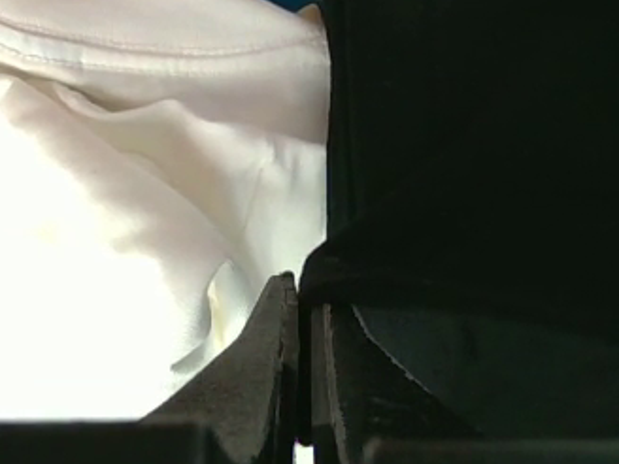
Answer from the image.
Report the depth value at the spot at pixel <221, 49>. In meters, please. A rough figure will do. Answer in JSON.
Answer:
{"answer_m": 0.20}
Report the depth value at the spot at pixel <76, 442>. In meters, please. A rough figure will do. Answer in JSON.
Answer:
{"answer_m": 0.04}
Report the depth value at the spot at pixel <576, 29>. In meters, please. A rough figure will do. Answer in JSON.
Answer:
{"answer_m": 0.18}
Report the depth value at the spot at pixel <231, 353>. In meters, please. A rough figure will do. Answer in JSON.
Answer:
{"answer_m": 0.11}
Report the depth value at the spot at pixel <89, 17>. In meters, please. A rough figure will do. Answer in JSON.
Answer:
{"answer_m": 0.20}
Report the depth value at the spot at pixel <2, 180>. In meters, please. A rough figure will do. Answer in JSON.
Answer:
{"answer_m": 0.21}
